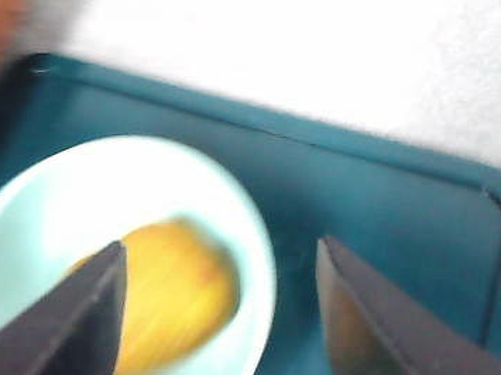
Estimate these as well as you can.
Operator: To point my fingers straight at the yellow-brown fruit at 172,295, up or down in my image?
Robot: Head down to aim at the yellow-brown fruit at 172,295.
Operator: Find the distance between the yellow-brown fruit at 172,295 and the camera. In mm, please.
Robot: It's about 245 mm away.
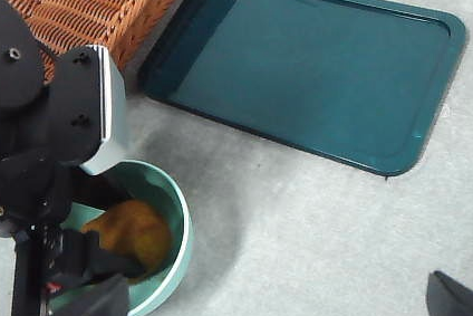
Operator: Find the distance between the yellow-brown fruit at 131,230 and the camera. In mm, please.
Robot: It's about 351 mm away.
